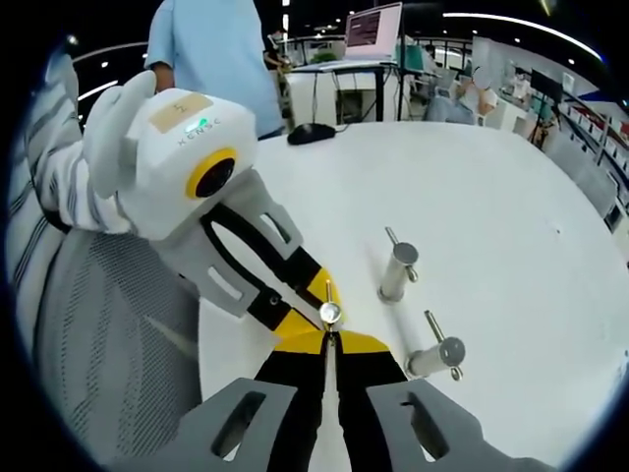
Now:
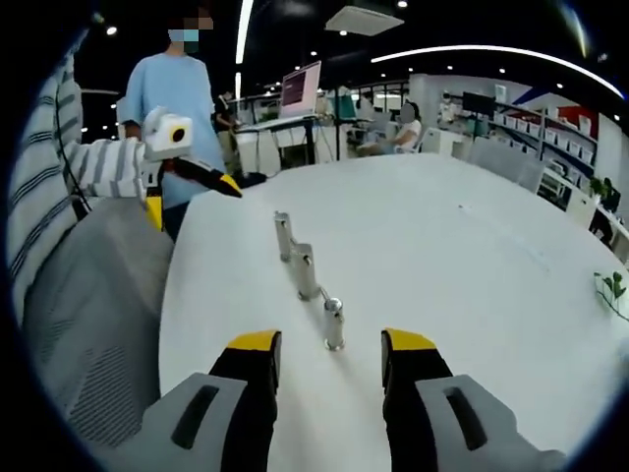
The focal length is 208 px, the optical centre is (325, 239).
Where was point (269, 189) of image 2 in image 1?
[339, 147]
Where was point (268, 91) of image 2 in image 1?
[319, 34]
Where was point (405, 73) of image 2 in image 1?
[469, 33]
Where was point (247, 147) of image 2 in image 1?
[300, 87]
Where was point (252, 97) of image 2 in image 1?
[302, 38]
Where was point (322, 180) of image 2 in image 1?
[410, 148]
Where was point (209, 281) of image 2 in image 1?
hidden
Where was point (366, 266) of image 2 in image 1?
[481, 325]
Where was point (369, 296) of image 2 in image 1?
[478, 373]
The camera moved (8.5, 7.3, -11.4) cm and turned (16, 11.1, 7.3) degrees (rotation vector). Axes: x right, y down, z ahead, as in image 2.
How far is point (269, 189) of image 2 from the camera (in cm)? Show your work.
Same point in image 1: (339, 147)
Lens distortion: too large to triangulate
Depth by eye ≈ 52.5 cm
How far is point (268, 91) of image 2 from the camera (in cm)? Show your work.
Same point in image 1: (319, 34)
Lens distortion: too large to triangulate
Depth by eye ≈ 427.7 cm
